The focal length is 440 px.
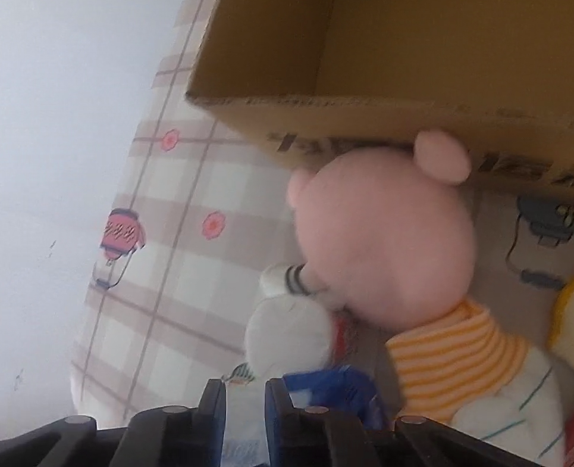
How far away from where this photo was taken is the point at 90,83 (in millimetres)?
649

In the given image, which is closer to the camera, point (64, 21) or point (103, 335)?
point (103, 335)

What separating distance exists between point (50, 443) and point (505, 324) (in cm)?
22.0

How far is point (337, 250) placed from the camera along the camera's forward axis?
0.671 ft

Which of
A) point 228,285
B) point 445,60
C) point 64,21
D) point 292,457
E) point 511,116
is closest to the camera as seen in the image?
point 292,457

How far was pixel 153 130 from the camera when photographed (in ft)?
1.28

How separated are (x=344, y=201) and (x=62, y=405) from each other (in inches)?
28.56

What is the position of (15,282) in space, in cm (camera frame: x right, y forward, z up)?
(-41.5, 59.6, -6.5)

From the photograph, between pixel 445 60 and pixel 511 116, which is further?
pixel 445 60

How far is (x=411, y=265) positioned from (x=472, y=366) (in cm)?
5.6

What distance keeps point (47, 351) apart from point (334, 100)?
2.235ft

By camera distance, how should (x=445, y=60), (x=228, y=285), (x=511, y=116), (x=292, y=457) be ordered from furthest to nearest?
1. (x=228, y=285)
2. (x=445, y=60)
3. (x=511, y=116)
4. (x=292, y=457)

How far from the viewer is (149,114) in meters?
0.40

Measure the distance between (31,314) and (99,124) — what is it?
1.073 feet

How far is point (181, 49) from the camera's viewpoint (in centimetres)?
40.1

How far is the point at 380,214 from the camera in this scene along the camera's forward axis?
191 millimetres

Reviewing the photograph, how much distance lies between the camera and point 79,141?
653mm

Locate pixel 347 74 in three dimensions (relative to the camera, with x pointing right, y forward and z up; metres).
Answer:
(0.043, 0.301, 0.112)

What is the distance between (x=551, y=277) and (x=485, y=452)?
175 mm

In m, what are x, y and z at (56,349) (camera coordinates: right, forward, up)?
(-0.389, 0.669, -0.189)

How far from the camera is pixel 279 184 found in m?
0.31

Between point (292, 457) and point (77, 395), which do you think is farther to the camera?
point (77, 395)

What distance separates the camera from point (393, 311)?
7.78 inches
